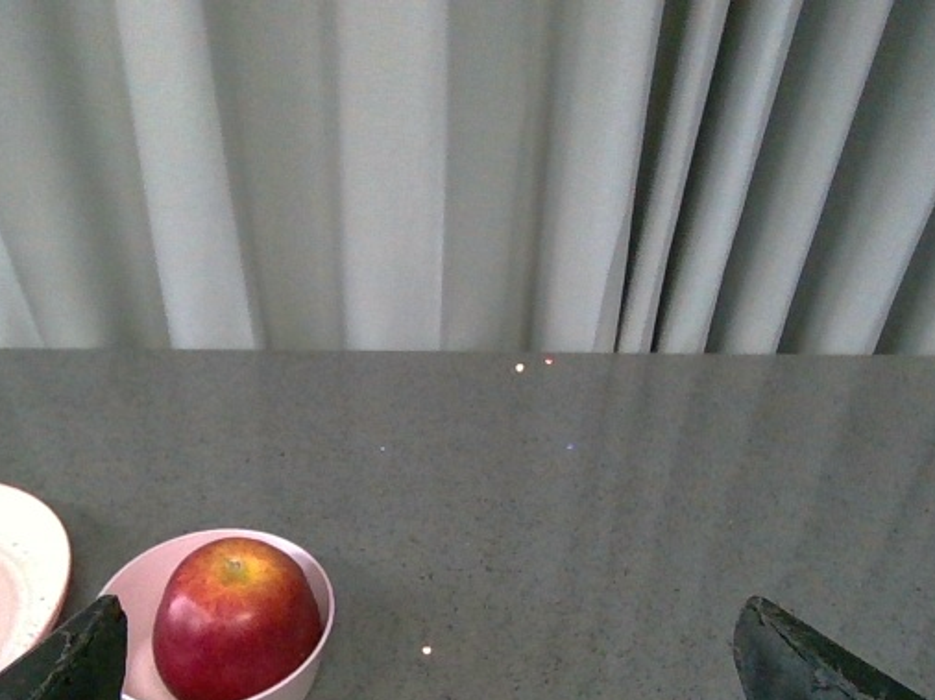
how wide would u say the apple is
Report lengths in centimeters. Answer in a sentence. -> It measures about 8.1 centimeters.
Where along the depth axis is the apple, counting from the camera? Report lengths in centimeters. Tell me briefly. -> Looks like 33.6 centimeters.
